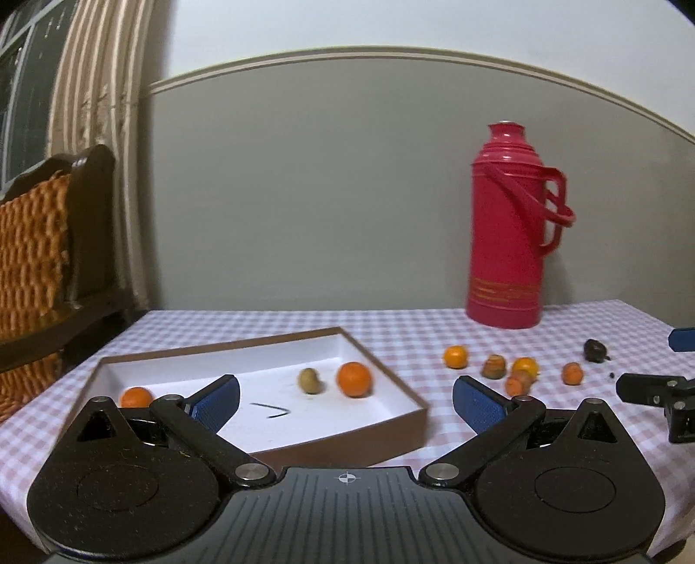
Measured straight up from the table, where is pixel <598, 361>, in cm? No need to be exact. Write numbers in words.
zero centimetres
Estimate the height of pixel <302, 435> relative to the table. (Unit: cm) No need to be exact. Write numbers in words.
zero centimetres
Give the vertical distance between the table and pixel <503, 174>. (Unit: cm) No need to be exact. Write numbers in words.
twenty-six centimetres
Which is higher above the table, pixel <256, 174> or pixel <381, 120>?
pixel <381, 120>
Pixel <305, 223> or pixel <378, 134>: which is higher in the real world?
pixel <378, 134>
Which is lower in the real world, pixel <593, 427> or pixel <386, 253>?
pixel <386, 253>
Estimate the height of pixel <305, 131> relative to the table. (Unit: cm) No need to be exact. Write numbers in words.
thirty-six centimetres
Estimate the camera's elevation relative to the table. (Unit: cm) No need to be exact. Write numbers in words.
twenty-one centimetres
